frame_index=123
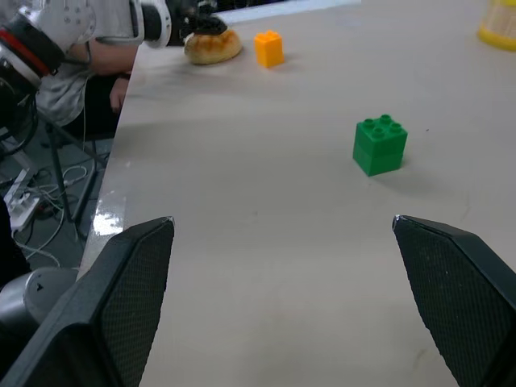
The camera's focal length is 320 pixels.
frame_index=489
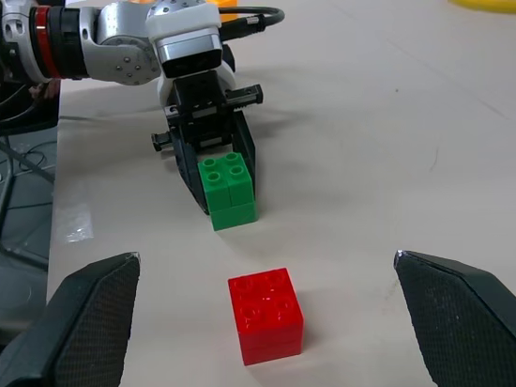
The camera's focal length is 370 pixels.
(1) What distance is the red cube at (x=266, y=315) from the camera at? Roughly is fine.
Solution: Roughly 6 in.
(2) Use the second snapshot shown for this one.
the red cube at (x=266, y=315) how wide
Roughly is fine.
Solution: Roughly 1 in.
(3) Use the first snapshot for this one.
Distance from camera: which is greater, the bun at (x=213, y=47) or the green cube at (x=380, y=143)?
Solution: The bun.
